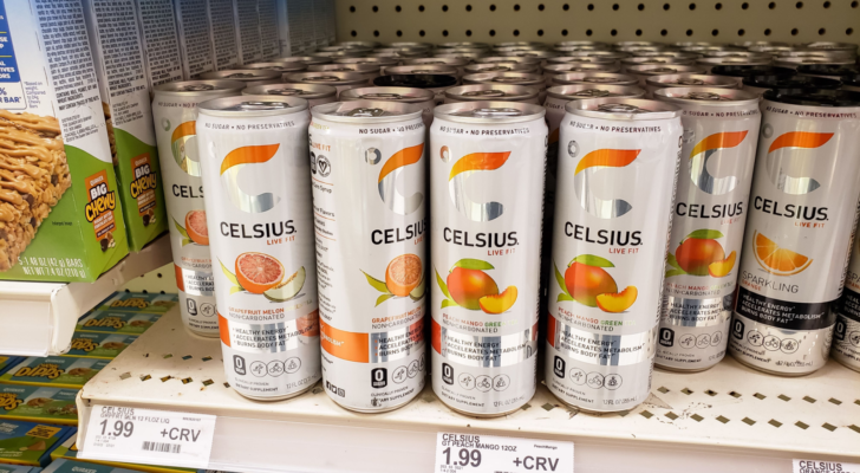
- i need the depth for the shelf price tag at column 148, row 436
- 45.6 centimeters
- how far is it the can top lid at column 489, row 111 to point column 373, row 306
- 11.2 centimeters
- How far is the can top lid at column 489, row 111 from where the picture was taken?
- 41.0 centimeters
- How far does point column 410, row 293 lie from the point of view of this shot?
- 42.9 centimeters
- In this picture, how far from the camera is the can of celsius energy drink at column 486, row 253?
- 40.4 centimeters
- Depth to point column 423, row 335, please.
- 44.9 centimeters
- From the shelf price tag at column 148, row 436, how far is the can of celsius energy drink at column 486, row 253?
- 21.1 centimeters
